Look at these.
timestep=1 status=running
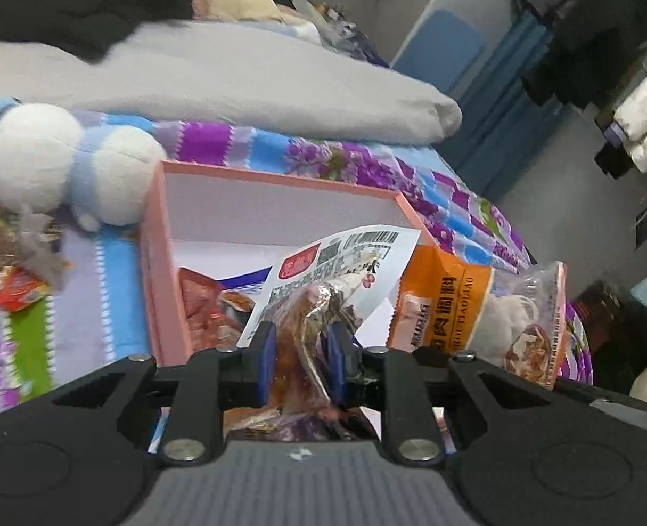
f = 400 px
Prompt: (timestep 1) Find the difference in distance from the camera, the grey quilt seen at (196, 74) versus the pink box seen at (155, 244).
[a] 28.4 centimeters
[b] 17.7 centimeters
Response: a

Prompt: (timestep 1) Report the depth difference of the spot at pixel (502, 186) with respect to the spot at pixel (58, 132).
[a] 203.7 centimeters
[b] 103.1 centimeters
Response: a

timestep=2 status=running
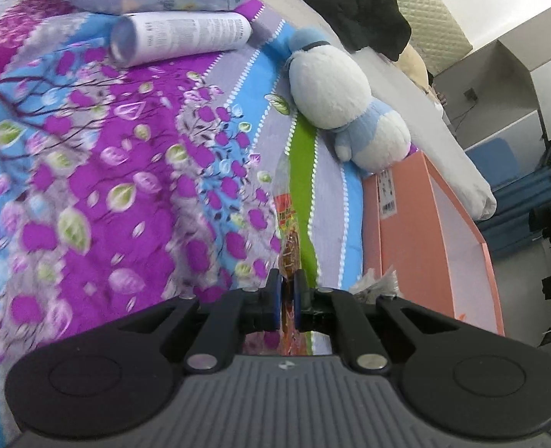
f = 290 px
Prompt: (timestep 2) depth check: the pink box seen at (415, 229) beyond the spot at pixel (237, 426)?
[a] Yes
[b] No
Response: a

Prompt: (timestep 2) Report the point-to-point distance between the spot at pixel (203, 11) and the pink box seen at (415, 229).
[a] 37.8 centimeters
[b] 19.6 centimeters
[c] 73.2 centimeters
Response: a

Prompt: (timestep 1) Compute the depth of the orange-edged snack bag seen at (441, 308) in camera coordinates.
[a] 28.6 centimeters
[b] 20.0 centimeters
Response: b

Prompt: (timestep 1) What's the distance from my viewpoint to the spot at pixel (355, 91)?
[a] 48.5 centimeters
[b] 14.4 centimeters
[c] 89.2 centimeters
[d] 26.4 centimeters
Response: c

